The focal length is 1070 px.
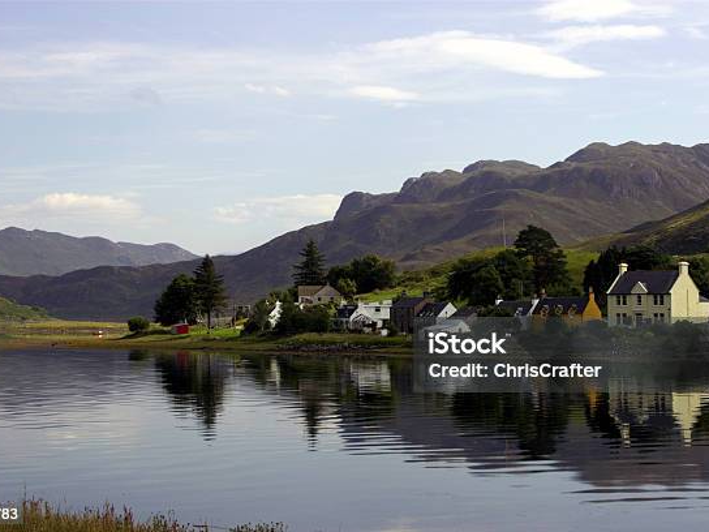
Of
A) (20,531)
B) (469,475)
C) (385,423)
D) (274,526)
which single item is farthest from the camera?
(385,423)

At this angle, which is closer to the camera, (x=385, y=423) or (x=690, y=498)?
(x=690, y=498)

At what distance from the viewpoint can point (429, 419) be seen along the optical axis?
7926 centimetres

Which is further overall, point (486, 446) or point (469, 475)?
point (486, 446)

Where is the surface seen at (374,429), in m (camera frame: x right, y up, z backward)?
(1.41, -11.39, -74.40)

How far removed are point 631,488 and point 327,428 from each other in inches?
1147

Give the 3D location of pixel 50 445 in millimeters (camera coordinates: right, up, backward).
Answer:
(-18815, -11082, -65837)

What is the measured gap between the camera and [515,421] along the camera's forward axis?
77084 mm

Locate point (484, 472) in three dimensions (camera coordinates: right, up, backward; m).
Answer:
(6.62, -10.54, -54.62)

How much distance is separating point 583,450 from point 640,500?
14999mm

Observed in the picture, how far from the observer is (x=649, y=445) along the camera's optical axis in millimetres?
64032

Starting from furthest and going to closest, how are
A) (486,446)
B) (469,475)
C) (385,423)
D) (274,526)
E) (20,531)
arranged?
1. (385,423)
2. (486,446)
3. (469,475)
4. (274,526)
5. (20,531)

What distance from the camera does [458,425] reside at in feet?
245

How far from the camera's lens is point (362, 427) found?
7639cm

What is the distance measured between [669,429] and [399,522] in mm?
33882

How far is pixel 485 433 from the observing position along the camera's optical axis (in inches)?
2773

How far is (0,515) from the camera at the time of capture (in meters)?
36.6

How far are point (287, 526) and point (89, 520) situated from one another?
28.0 feet

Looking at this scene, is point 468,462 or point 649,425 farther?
point 649,425

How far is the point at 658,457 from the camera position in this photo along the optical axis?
59241 millimetres

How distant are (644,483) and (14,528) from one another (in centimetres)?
2983

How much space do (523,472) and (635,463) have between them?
22.0 ft

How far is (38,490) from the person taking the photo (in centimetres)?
5023
